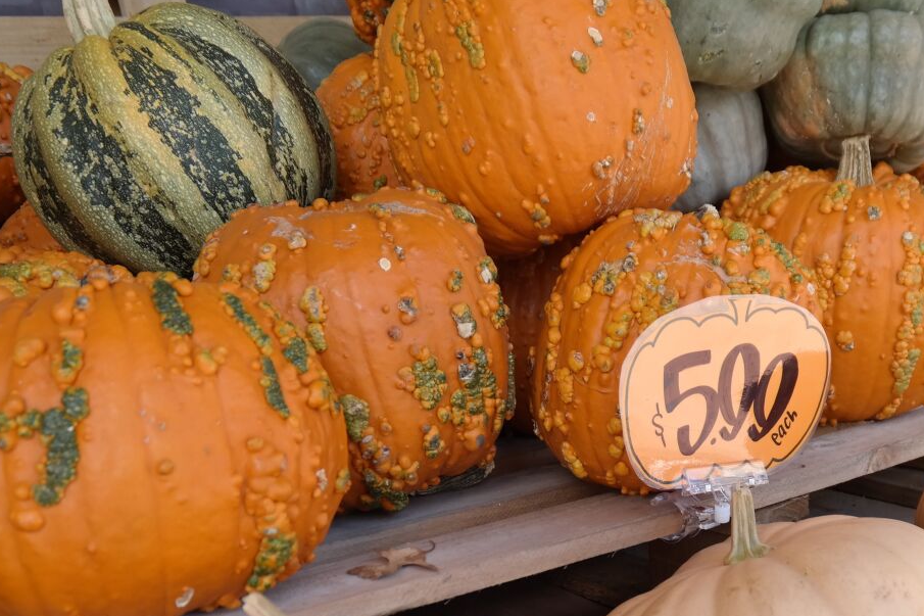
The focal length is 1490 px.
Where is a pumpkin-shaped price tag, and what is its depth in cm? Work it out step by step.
Pixel: (721, 389)
Opposite edges: (623, 445), (823, 331)
Size in pixels = √((823 - 623)² + (445 - 331)²) = 230 px
Real size ≈ 18.1 cm
Depth = focal length · real size / size in pixels = 1490 · 18.1 / 230 = 117.3 cm
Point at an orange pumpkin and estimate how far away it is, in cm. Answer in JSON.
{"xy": [108, 457], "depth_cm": 90.7}
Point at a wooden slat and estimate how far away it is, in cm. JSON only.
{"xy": [464, 553], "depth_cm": 109.1}
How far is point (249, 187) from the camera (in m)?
1.224
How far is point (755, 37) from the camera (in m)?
1.390
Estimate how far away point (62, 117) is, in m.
1.197
